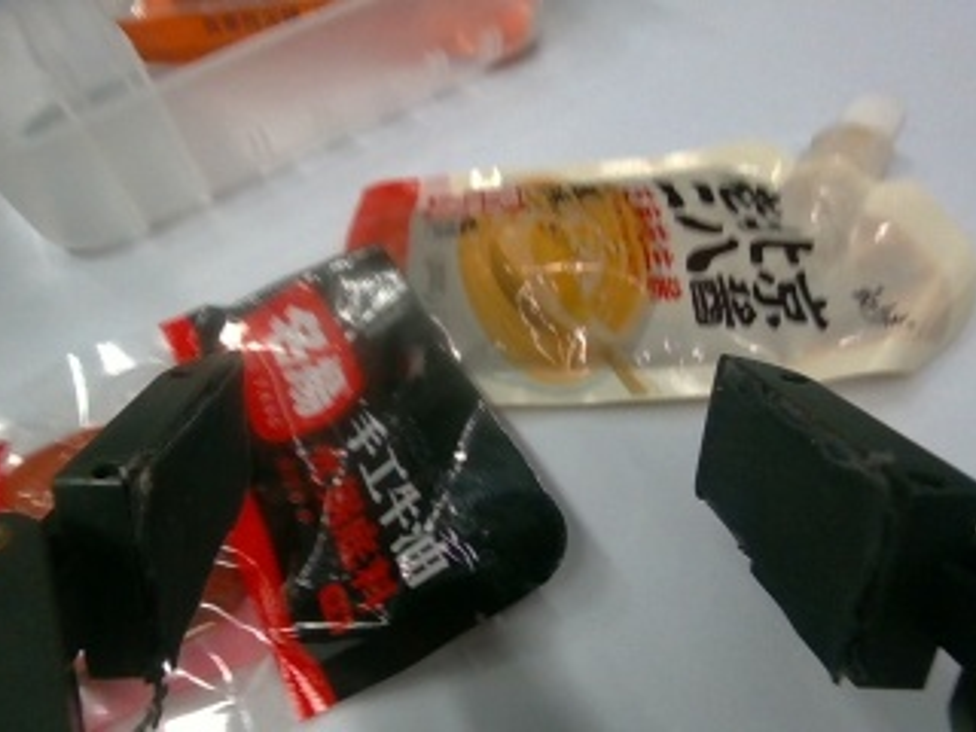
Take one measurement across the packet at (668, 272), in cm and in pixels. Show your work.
Real span ≈ 13.7 cm
Edges: (435, 312), (952, 224)
Span in the image = √((952 − 435)² + (312 − 224)²) = 524 px
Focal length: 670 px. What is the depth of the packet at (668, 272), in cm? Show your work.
Distance = focal length × real span ÷ span in the image = 670 × 13.7 ÷ 524 = 17.5 cm
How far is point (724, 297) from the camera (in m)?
0.17
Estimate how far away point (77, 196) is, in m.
0.21
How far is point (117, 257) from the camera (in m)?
0.24
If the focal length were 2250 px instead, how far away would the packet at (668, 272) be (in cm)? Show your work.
Distance = focal length × real span ÷ span in the image = 2250 × 13.7 ÷ 524 = 58.8 cm
